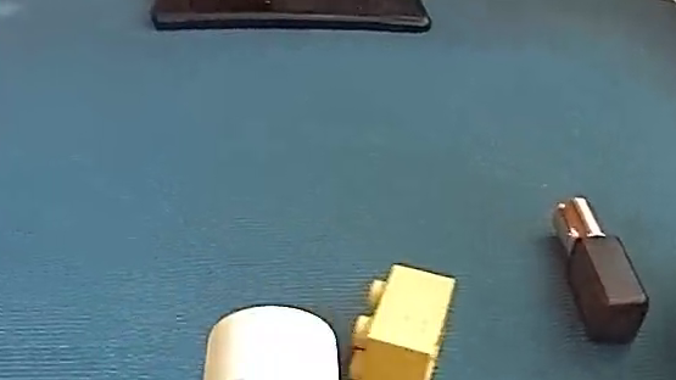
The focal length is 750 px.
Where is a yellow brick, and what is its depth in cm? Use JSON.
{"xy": [398, 337], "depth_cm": 20.5}
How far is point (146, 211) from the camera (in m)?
0.294
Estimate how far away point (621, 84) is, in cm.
37.8
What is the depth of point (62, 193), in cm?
30.5
